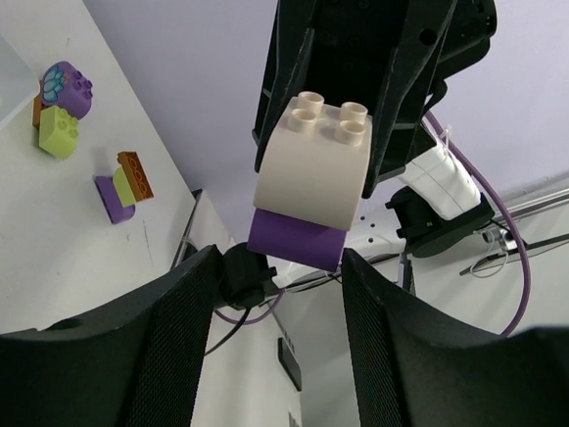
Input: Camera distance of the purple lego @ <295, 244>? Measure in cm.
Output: It's about 13 centimeters away.
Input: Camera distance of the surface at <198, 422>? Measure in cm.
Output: It's about 53 centimeters away.
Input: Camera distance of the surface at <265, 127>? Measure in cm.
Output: It's about 14 centimeters away.
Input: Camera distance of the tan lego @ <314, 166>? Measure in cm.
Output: It's about 12 centimeters away.
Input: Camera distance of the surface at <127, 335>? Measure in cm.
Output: It's about 7 centimeters away.
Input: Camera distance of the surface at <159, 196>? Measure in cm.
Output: It's about 64 centimeters away.
